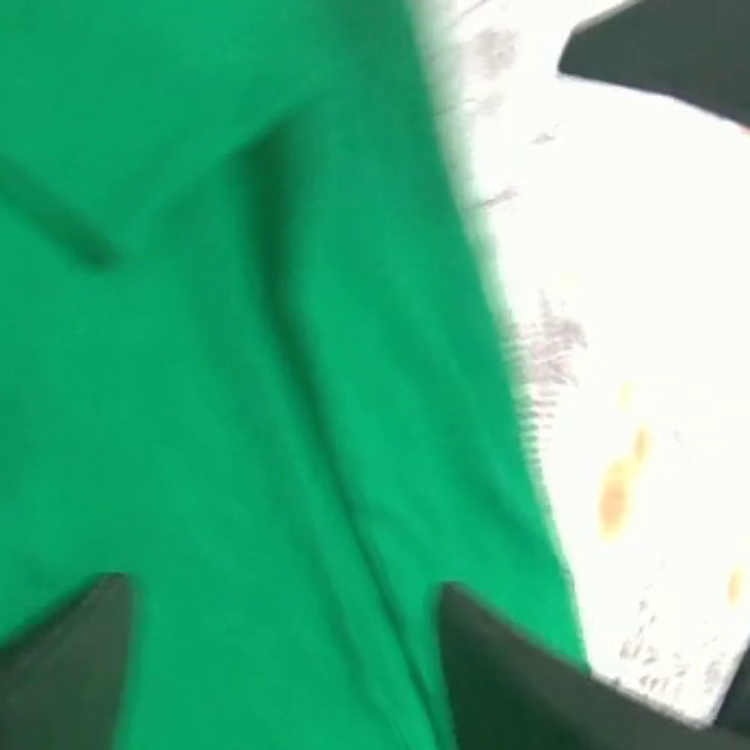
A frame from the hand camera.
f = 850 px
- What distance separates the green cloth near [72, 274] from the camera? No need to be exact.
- around 20 centimeters
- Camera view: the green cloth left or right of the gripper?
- left
